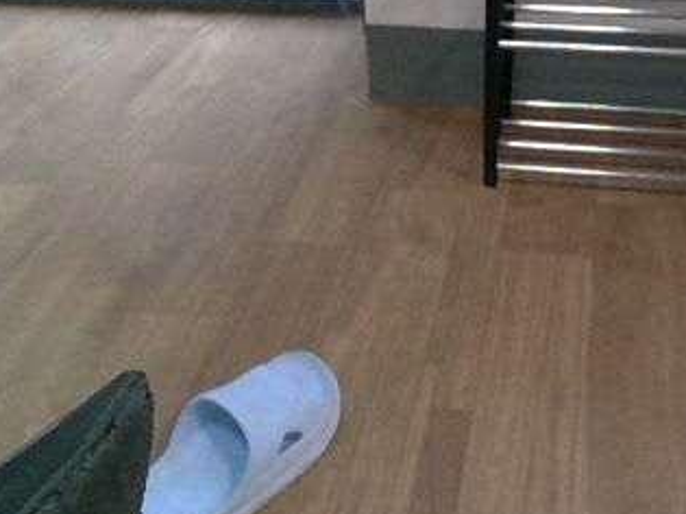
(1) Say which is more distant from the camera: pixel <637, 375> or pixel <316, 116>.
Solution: pixel <316, 116>
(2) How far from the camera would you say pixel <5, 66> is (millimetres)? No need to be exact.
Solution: about 1407 millimeters
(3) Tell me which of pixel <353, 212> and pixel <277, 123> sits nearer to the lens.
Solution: pixel <353, 212>
